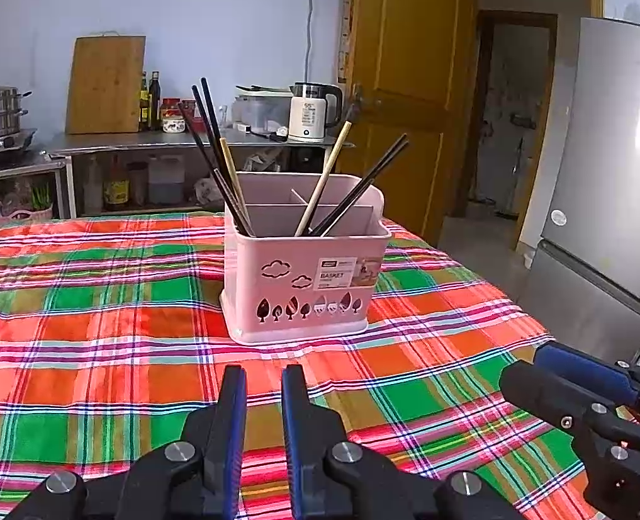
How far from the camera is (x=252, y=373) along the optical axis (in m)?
0.317

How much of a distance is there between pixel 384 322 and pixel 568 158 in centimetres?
100.8

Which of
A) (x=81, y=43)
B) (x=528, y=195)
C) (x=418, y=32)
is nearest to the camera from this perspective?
(x=81, y=43)

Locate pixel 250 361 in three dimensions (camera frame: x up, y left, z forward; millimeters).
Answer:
(-90, 60, 331)

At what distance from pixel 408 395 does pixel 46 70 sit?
1.770 m

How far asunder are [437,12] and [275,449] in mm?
2070

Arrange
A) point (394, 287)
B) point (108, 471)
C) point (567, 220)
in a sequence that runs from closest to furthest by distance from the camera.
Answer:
point (108, 471), point (394, 287), point (567, 220)

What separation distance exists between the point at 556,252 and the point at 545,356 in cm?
114.3

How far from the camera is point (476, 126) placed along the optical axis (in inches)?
128.90

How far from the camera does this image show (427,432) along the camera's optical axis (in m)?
0.284

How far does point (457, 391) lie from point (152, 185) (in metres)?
1.537

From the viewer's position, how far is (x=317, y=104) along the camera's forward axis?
1.430m

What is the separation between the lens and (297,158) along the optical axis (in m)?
1.894

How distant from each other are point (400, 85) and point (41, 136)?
1665 mm

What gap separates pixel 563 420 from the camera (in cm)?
11.7

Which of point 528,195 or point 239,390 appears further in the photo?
point 528,195

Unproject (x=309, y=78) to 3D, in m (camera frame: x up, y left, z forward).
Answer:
(0.934, 0.032, 1.841)

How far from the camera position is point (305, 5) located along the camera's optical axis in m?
1.647

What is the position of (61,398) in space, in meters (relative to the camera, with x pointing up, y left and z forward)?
(-0.109, 0.200, 0.240)

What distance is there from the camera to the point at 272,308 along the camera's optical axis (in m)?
0.353

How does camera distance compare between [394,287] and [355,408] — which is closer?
[355,408]

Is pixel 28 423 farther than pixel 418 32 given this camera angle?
No

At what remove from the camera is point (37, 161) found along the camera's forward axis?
3.263 feet
